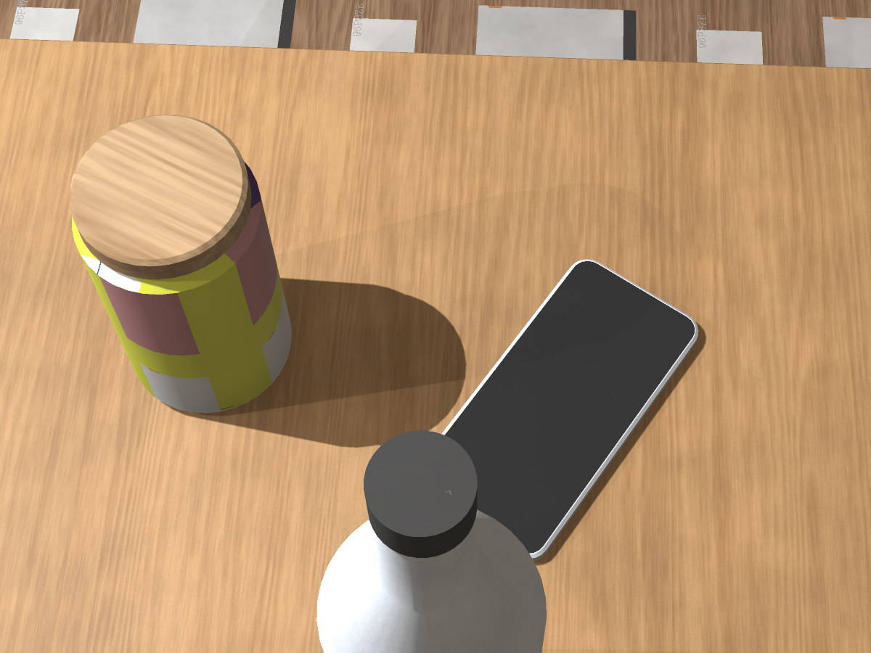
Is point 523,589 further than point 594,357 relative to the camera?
No

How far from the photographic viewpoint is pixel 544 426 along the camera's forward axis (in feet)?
2.378

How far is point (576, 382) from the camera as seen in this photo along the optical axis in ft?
2.412

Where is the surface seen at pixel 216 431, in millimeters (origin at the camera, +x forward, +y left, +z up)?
(737, 106, -51)

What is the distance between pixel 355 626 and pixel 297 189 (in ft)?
1.205

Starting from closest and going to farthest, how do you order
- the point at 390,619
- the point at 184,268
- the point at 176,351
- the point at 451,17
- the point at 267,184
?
1. the point at 390,619
2. the point at 184,268
3. the point at 176,351
4. the point at 267,184
5. the point at 451,17

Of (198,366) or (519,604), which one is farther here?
(198,366)

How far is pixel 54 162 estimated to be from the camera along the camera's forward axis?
81.0 cm

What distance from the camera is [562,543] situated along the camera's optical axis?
707 mm

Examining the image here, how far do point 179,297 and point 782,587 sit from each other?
0.302 meters

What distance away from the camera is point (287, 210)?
2.601 feet

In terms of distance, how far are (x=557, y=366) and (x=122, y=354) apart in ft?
0.707

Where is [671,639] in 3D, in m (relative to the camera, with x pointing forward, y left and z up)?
(0.685, -0.106, -0.141)

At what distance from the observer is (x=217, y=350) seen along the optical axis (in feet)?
2.231

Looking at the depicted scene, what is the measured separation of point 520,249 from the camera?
0.779m

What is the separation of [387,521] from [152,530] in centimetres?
34.3

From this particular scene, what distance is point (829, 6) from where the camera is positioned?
5.319 feet
